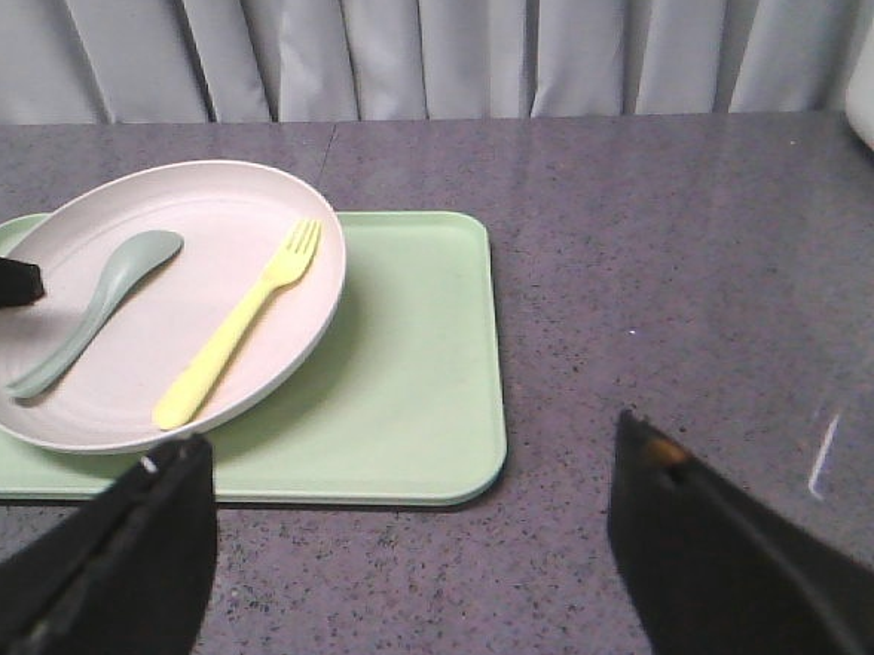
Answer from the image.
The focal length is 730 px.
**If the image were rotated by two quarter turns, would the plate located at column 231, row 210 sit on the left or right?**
Right.

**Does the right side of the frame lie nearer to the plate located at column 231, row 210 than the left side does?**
No.

